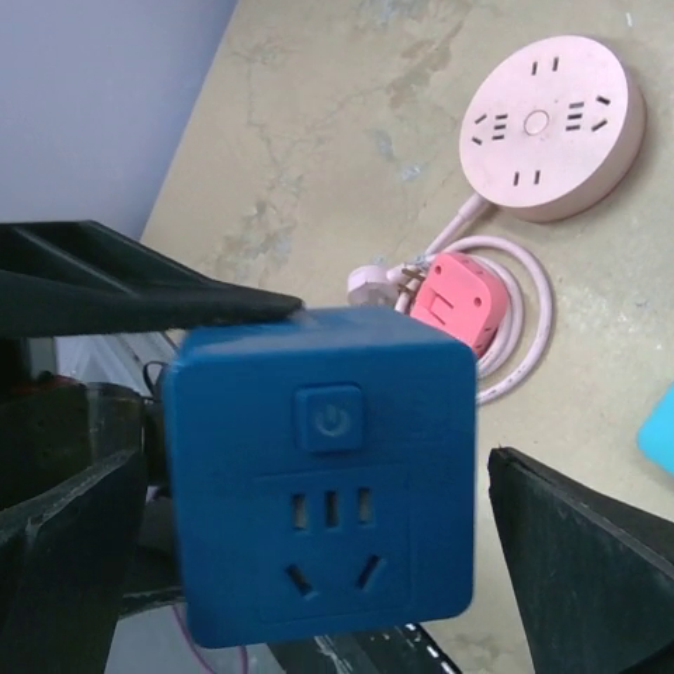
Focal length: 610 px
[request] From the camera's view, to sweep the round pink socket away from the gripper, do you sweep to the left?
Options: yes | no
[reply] no
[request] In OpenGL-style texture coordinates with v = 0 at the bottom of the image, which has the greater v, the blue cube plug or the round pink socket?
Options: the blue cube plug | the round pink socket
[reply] the round pink socket
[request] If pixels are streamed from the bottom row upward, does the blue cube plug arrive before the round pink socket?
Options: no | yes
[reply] yes
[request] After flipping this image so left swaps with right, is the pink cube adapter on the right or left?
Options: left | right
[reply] left
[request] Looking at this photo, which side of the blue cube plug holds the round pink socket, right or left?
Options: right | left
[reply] right
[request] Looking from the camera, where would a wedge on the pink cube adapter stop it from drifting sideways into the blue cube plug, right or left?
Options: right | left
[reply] left
